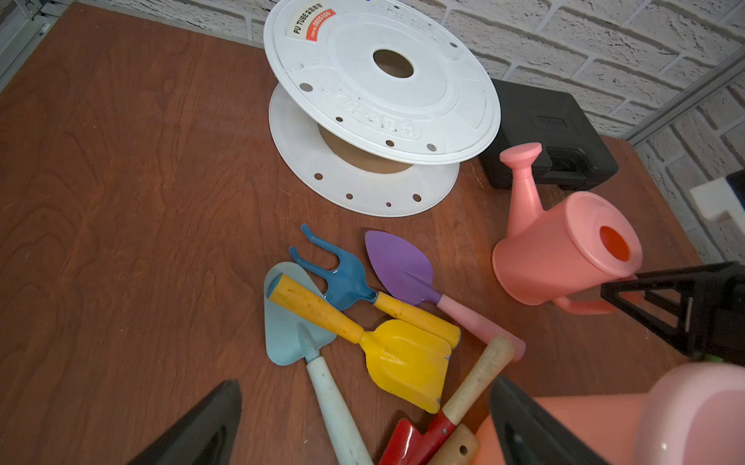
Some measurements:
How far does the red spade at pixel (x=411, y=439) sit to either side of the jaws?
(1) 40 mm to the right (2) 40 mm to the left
1
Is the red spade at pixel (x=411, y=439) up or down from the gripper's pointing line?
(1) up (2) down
2
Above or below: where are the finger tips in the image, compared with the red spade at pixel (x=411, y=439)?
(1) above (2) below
1
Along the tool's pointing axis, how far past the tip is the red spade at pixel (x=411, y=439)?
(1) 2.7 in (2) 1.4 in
1
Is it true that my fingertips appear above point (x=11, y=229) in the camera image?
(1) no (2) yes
1
